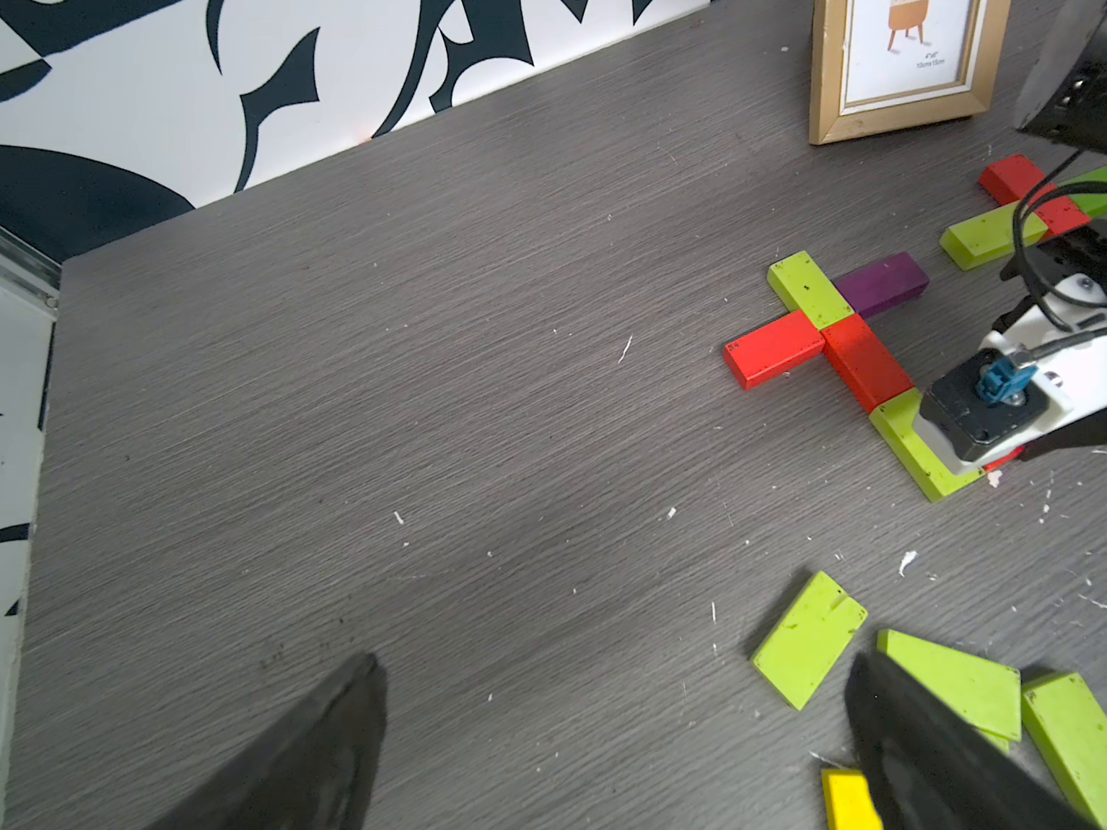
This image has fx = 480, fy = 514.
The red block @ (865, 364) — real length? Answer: Approximately 5.7 cm
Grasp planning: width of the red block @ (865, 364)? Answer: Approximately 3.4 cm
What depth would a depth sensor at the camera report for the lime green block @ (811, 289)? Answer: Approximately 33.5 cm
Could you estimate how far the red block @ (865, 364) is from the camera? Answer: Approximately 30.7 cm
